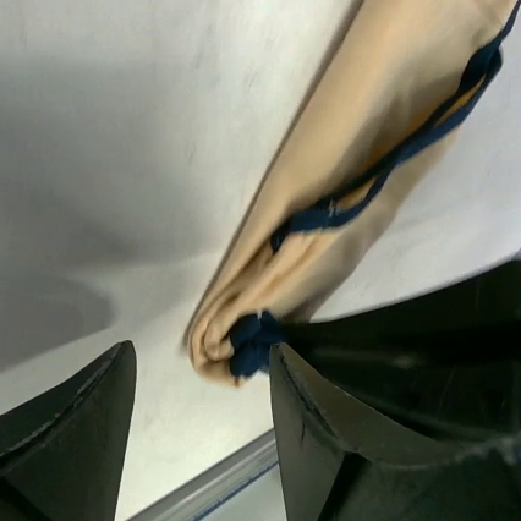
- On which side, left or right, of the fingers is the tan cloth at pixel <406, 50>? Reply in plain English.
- Right, that's it.
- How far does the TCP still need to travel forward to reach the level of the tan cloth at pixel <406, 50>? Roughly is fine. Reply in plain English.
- 9 centimetres more.
